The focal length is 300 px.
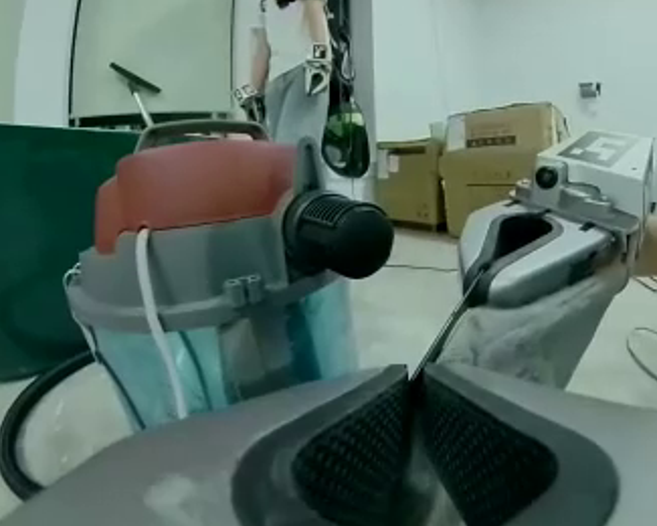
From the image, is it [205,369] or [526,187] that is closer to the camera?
[526,187]

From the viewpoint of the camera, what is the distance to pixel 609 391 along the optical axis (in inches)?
15.97

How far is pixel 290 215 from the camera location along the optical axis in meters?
0.232

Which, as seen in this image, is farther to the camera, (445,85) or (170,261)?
(445,85)

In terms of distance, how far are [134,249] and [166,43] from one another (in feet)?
5.242

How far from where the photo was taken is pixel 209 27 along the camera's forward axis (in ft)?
4.367

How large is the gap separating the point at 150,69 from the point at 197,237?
60.89 inches

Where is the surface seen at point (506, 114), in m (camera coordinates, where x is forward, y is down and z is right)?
(1.108, -0.667, 0.777)

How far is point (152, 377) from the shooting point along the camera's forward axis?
0.823ft

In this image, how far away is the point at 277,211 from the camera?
246mm

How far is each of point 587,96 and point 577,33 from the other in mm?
587

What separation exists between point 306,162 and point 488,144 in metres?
1.298

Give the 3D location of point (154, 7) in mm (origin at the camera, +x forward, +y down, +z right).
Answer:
(1157, -1170, -928)

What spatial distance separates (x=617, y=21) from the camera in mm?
1261

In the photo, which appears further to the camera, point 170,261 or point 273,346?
point 273,346

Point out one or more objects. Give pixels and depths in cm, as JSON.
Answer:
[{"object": "dust bag", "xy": [562, 334], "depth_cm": 13.4}]

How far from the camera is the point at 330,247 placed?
0.196 metres

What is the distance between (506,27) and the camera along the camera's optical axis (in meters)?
2.015
